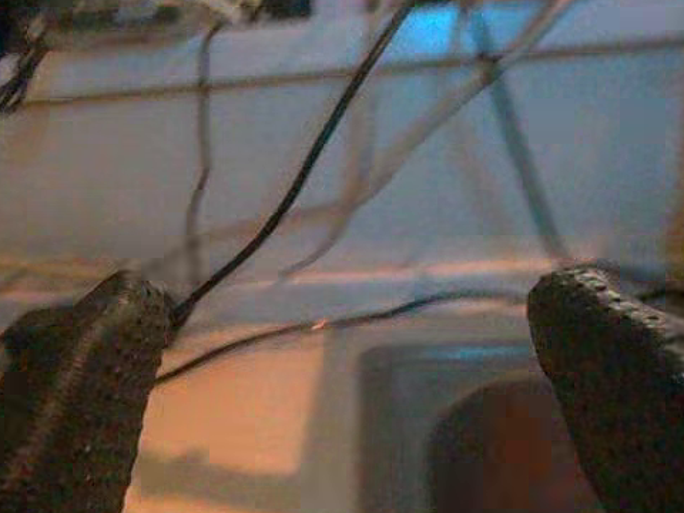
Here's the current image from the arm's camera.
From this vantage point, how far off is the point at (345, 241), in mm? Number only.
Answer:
461
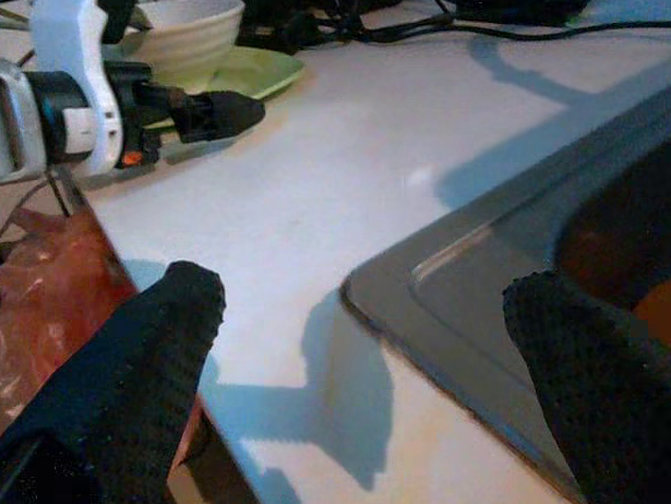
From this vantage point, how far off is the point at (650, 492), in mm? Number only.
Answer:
63
